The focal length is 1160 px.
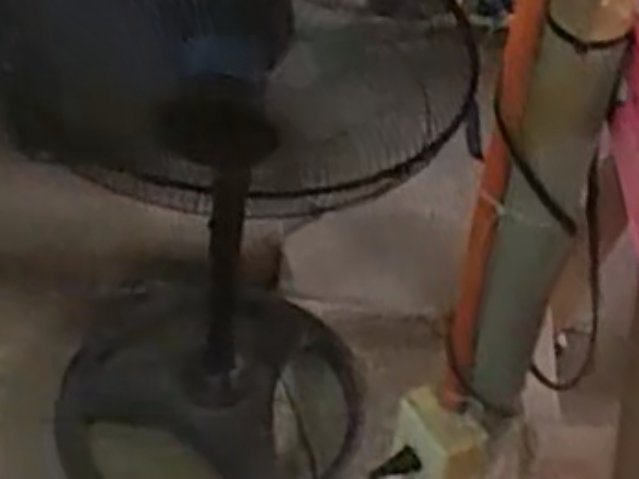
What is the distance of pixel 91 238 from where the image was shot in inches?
69.81

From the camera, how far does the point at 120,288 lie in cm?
174.0

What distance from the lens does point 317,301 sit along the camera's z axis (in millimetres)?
1764

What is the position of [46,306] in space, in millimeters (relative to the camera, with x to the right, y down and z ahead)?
(-377, 92, 1657)

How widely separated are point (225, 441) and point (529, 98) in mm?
828

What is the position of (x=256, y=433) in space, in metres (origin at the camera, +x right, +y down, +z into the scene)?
(-0.077, 0.243, 1.477)

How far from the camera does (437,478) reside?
1069mm

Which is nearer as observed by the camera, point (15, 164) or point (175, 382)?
point (175, 382)

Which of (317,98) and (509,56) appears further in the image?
(317,98)

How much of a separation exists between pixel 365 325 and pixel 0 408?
536 mm

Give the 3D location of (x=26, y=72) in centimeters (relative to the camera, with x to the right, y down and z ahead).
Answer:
(-33.5, -19.2, 135.8)

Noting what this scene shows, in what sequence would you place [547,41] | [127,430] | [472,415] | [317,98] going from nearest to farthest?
[547,41]
[472,415]
[317,98]
[127,430]

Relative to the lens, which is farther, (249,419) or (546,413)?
(249,419)

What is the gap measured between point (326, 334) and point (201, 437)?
215mm

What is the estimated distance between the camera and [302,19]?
131.1cm

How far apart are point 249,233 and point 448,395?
0.73 metres

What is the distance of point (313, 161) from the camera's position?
3.582ft

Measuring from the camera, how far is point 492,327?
3.286 feet

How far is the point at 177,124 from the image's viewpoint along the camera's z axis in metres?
0.95

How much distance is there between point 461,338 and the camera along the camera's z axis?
101.7 centimetres

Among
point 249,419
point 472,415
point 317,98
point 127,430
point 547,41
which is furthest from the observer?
point 127,430

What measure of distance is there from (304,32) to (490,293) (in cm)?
47.0

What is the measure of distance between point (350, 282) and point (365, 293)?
2.7cm
